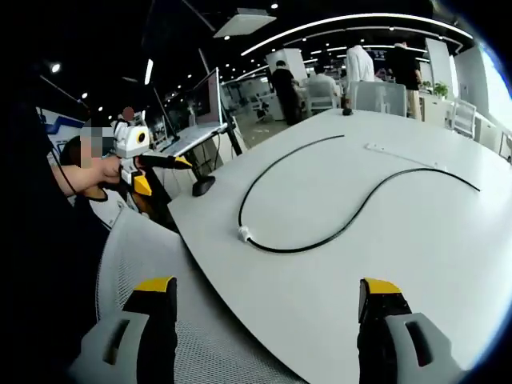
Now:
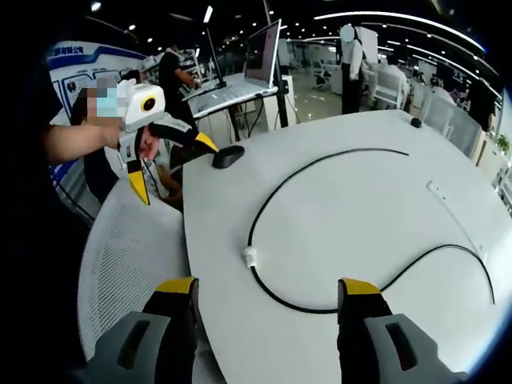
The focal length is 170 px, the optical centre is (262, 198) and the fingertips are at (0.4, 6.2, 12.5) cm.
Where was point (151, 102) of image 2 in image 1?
[142, 136]
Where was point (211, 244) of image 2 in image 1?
[210, 239]
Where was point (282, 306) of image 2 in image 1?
[282, 253]
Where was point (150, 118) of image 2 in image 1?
[141, 149]
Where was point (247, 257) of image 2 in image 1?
[242, 233]
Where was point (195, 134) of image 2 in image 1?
[174, 158]
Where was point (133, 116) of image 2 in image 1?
[131, 145]
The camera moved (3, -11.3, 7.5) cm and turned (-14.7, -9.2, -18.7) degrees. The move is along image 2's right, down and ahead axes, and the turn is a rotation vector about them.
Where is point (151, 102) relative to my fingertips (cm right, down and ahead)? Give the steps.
In image 1: (142, 136)
Lens distortion: large, but it mostly cancels out here
Corrected for the turn = (142, 136) rotated by (14.7, 9.2, 18.7) degrees = (197, 54)
Parallax in y = 54 - 102 = -48 px
Pixels from centre = 54 - 198 = -144 px
Depth = (focal length × move down - pixels from centre × move ahead) / parallax = (170 × (-11.3) - (-144) × 7.5) / (-48) = (-1921 - (-1080)) / (-48) = -841 / (-48) = 17.5 cm
Right of the camera ≈ -15.9 cm
Down from the camera ≈ -13.7 cm
Offset = (right, down, depth) - fingertips = (-15.9, -13.7, 17.5) - (0.4, 6.2, 12.5) = (-16.3, -19.9, 5.0) cm
If I closed now, would that point be between the fingertips? no
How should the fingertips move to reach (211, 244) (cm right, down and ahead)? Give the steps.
In image 1: (210, 239)
Lens distortion: small
Corrected for the turn = (210, 239) rotated by (14.7, 9.2, 18.7) degrees = (236, 181)
Parallax in y = 181 - 244 = -63 px
Pixels from centre = 181 - 198 = -17 px
Depth = (focal length × move down - pixels from centre × move ahead) / parallax = (170 × (-11.3) - (-17) × 7.5) / (-63) = (-1921 - (-127.5)) / (-63) = -1793.5 / (-63) = 28.5 cm
Right of the camera ≈ -9.1 cm
Down from the camera ≈ 8.1 cm
Offset = (right, down, depth) - fingertips = (-9.1, 8.1, 28.5) - (0.4, 6.2, 12.5) = (-9.5, 1.9, 16.0) cm
If I closed now, would that point be between the fingertips? no
